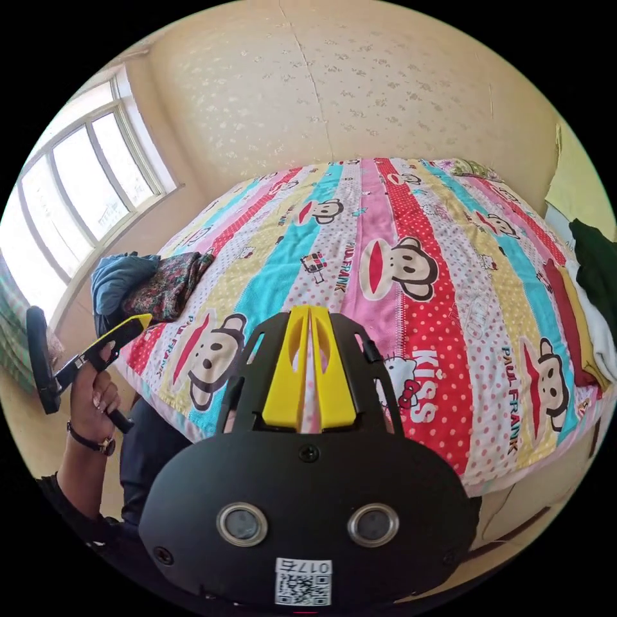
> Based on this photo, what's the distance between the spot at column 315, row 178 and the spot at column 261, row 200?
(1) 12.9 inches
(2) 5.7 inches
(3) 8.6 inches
(1) 12.9 inches
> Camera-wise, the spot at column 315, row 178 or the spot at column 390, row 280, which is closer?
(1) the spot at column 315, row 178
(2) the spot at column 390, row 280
(2) the spot at column 390, row 280
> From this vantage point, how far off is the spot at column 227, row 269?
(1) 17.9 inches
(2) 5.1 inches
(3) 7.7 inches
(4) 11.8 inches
(1) 17.9 inches
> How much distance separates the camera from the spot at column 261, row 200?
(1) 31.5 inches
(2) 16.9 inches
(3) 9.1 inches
(1) 31.5 inches
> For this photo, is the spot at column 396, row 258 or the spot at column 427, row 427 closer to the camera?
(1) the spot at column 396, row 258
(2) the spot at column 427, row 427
(2) the spot at column 427, row 427
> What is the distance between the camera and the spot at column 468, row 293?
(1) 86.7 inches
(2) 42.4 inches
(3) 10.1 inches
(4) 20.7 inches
(3) 10.1 inches
